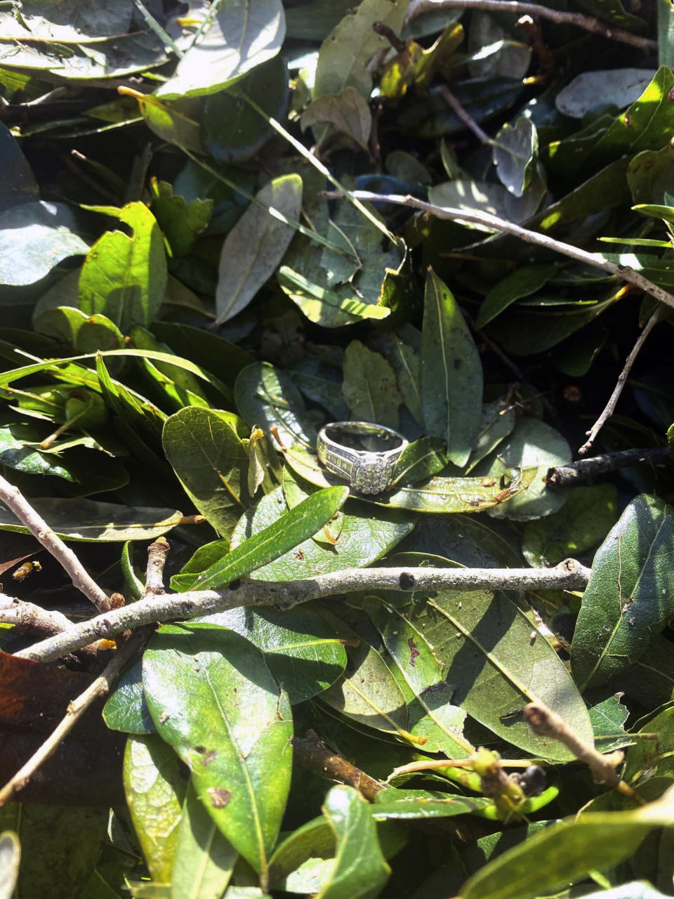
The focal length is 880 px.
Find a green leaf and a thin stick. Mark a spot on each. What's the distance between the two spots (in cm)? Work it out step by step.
Green leaf: at (430, 488), depth ~ 23.1 cm
Thin stick: at (303, 595), depth ~ 20.2 cm
Gap across the image ~ 4.0 cm
Depth gap = 23.1 - 20.2 = 2.9 cm
Straight-line distance = sqrt(gap across the image**2 + depth gap**2) = sqrt(4.0**2 + 2.9**2) = 4.9 cm
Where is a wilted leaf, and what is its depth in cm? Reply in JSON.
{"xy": [224, 729], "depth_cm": 18.6}
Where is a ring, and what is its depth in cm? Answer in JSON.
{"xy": [360, 453], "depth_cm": 22.6}
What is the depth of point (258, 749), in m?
0.184
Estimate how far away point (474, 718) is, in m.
0.204
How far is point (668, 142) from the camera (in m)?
0.236
